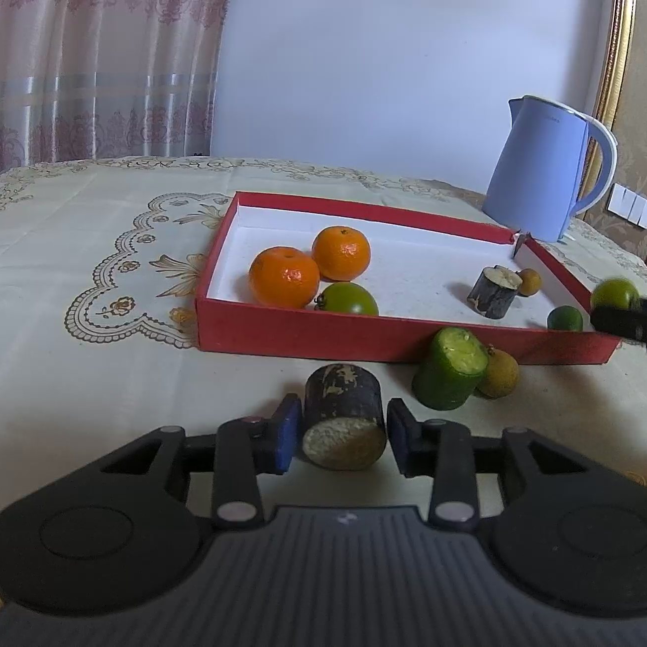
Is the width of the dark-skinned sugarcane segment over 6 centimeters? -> no
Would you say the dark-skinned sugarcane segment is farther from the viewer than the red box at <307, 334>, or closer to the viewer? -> closer
